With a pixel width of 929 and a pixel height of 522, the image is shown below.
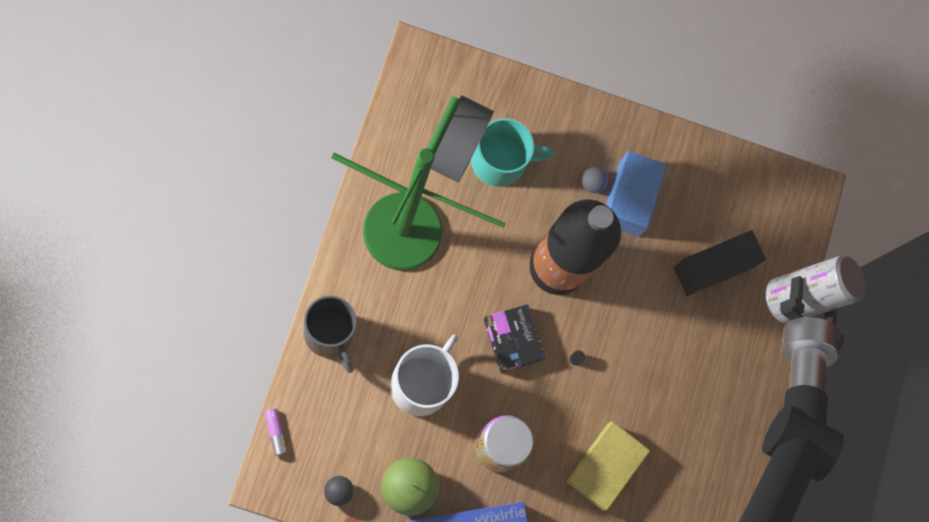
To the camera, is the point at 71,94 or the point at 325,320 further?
the point at 71,94

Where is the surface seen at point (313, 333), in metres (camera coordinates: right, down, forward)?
(-0.221, 0.105, 2.022)

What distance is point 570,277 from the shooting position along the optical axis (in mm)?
1954

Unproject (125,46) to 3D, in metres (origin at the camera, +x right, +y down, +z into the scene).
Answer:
(-0.744, -0.472, 3.044)

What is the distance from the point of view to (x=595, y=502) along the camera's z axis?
1995 mm

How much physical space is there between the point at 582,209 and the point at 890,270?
860 mm

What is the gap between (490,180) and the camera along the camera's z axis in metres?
2.082

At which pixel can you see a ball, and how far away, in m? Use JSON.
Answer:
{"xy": [594, 180], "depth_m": 2.086}

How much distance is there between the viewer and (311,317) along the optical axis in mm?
2027

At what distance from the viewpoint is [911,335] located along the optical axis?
7.392 feet

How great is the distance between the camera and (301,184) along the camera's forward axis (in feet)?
9.923

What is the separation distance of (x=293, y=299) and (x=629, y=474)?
1.162 m

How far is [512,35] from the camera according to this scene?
3156mm

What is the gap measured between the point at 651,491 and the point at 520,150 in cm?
54.9

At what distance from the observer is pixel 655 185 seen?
6.802 feet

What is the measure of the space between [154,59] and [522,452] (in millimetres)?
1529

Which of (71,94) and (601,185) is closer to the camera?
(601,185)

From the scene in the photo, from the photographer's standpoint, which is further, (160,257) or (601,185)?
(160,257)
